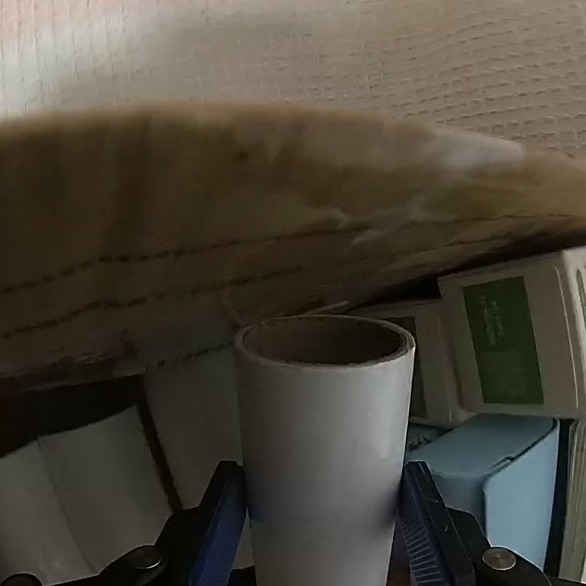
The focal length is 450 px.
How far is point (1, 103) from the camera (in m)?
0.15
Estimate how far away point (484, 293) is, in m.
0.13
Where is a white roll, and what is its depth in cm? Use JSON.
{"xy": [323, 385], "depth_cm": 9.2}
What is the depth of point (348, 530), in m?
0.10
